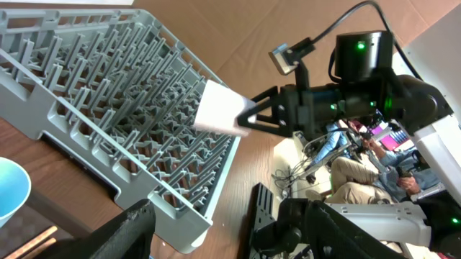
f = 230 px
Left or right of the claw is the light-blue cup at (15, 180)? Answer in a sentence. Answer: The side of the gripper that the light-blue cup at (15, 180) is on is the left.
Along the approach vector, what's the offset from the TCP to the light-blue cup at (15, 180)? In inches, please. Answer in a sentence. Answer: The along-axis distance from the fingertips to the light-blue cup at (15, 180) works out to 5.2 in.
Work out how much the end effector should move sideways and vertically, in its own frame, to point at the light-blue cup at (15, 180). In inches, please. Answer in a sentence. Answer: Move the gripper 9.3 in to the left and 3.5 in down.
